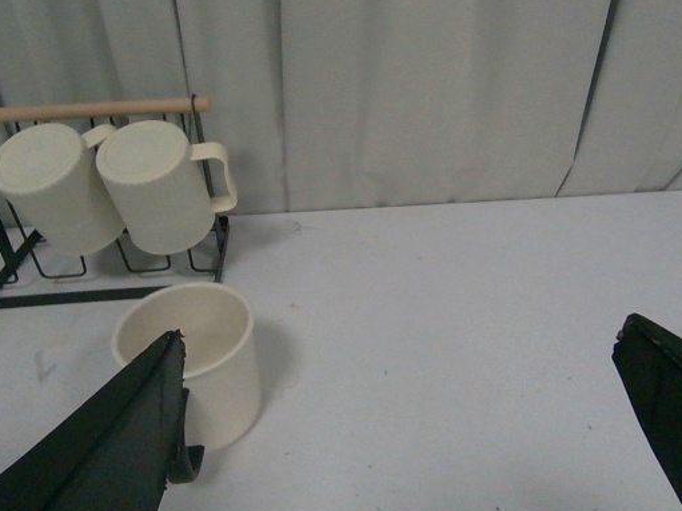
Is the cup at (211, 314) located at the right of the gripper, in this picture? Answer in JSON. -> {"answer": false}
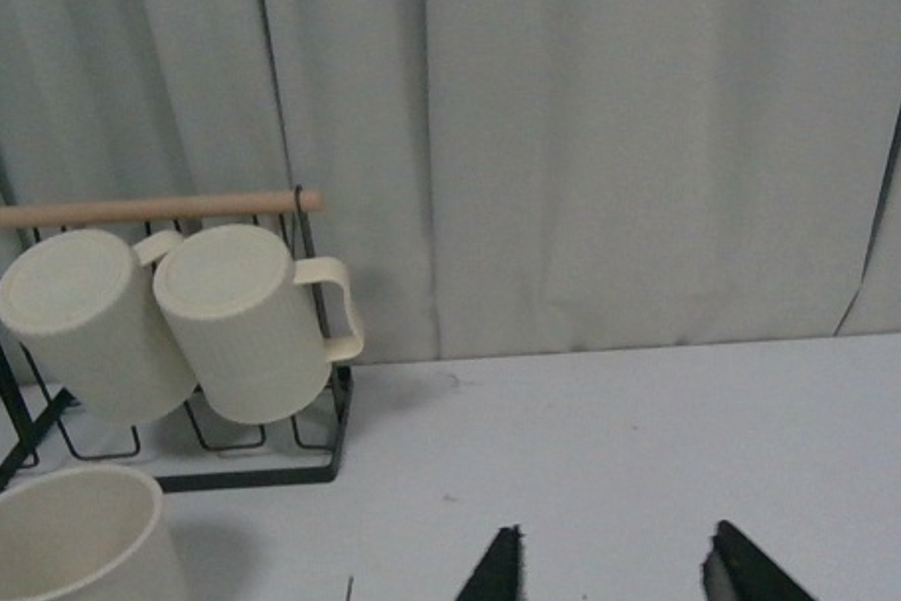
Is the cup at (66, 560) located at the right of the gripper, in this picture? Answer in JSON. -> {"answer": false}
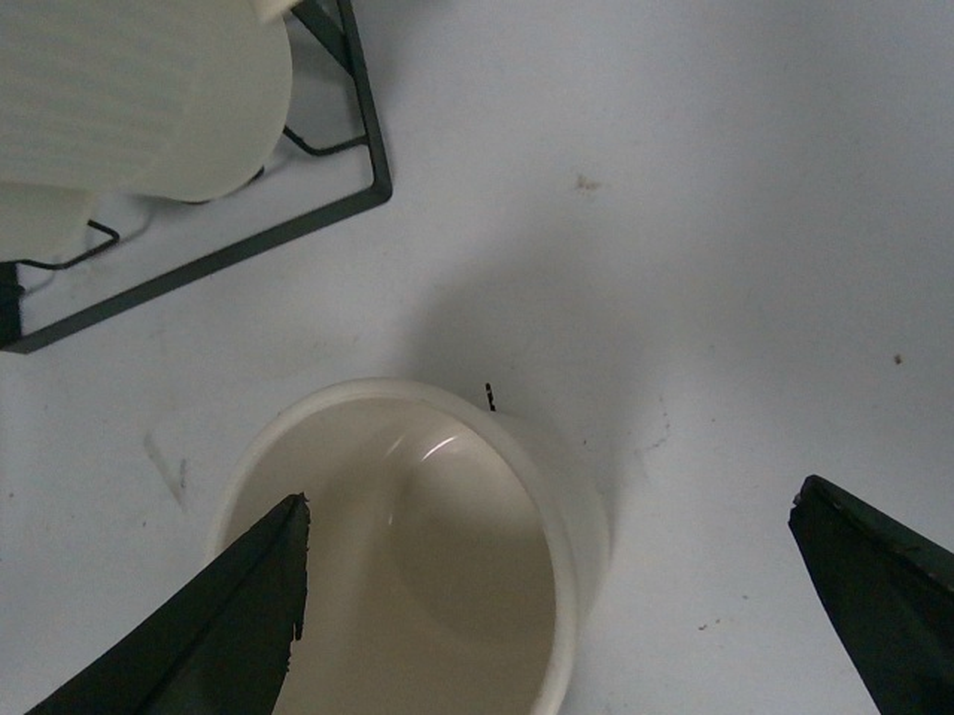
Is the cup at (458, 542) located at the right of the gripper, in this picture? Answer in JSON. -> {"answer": false}
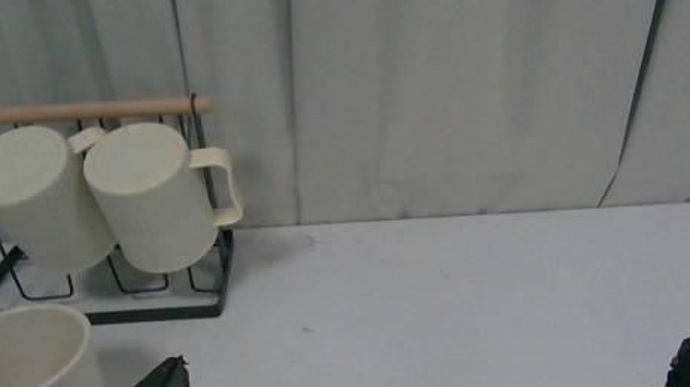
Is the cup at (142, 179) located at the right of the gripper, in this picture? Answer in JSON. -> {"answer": false}
